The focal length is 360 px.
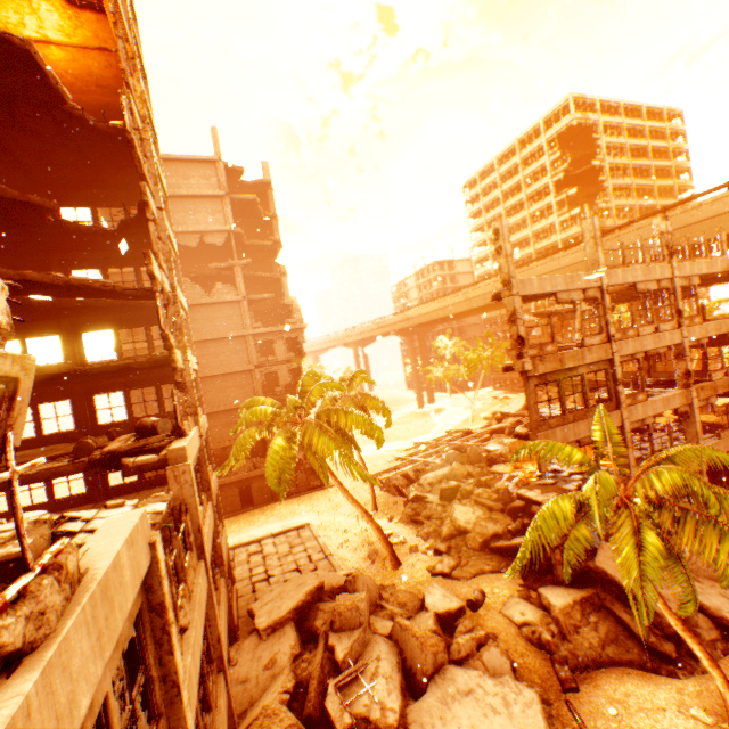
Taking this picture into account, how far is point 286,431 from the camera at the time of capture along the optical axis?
1917cm

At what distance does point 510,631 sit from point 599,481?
9.33 metres

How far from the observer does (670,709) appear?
10.6 metres

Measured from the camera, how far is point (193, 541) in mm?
9250

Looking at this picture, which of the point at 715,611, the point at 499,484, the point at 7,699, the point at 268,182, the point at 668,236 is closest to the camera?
the point at 7,699

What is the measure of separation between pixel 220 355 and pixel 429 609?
83.4ft

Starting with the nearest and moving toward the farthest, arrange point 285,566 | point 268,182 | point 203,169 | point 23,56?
point 23,56 < point 285,566 < point 203,169 < point 268,182

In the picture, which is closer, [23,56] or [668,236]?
[23,56]

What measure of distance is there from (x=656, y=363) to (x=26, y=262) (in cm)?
5076

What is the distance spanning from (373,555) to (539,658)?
957cm

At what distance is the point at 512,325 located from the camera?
1448 cm

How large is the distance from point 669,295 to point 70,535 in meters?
23.8

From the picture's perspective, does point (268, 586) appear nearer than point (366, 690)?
No

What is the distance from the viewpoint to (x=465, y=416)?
64.9 meters

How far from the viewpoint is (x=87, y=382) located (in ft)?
52.5

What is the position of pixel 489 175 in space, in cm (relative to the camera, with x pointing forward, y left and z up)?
(7125, -2438, 3685)

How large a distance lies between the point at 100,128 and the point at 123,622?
15.9 meters

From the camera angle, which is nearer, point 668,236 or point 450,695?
point 450,695

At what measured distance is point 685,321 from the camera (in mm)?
18172

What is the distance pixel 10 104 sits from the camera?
11.9 metres

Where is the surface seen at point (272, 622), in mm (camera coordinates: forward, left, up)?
(13406, 3373, -9489)

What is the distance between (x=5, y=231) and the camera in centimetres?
1406

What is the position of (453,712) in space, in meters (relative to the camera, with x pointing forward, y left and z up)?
(10.32, -2.53, -9.85)
